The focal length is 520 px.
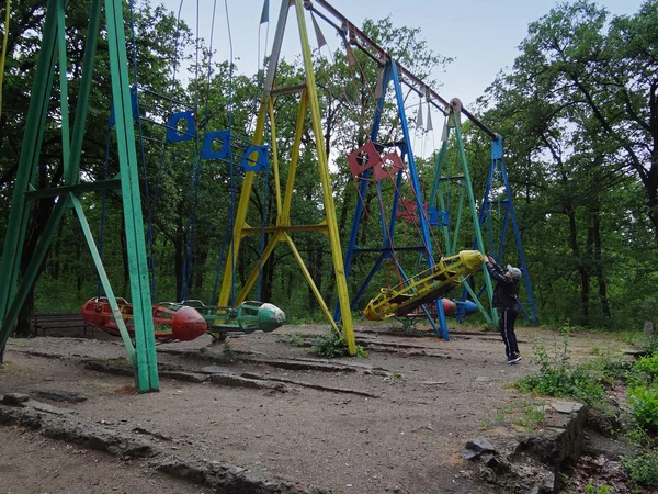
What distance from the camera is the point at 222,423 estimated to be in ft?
15.5

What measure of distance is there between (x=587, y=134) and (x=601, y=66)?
2643mm

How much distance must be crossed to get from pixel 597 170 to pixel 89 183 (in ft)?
57.1

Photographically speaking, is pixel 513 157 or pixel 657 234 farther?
pixel 513 157

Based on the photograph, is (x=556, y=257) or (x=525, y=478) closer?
(x=525, y=478)

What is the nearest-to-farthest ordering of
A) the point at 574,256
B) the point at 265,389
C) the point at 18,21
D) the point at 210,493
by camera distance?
1. the point at 210,493
2. the point at 265,389
3. the point at 18,21
4. the point at 574,256

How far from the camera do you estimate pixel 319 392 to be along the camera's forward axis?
642 cm

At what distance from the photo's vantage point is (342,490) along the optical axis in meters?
3.28

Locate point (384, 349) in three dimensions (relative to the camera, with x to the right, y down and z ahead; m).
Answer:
(1.13, 2.10, 10.71)

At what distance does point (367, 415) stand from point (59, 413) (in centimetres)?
292

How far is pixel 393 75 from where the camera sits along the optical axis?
40.1 feet

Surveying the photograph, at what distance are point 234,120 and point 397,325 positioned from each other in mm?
13267

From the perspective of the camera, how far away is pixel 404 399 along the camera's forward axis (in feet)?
20.0

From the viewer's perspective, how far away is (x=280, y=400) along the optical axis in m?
5.94

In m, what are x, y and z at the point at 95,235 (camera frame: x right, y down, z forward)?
(-11.93, -0.59, 26.77)

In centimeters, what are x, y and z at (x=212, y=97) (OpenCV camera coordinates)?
(-477, -612, 2136)

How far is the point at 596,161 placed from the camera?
18938 millimetres

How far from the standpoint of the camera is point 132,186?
607 centimetres

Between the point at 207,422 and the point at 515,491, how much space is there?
8.72 ft

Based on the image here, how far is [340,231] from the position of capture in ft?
86.9

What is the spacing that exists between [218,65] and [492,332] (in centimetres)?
1632

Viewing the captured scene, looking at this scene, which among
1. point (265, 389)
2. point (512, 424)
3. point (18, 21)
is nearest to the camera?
point (512, 424)

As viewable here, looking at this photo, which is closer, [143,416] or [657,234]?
[143,416]
